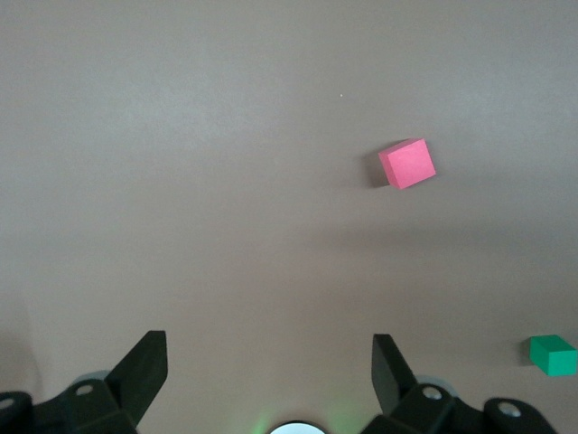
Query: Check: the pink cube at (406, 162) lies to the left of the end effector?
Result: No
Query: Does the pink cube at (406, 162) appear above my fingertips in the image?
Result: Yes
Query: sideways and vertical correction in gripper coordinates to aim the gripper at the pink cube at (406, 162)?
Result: 0.185 metres to the right, then 0.119 metres up
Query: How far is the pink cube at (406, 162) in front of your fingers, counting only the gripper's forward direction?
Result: 0.382 metres
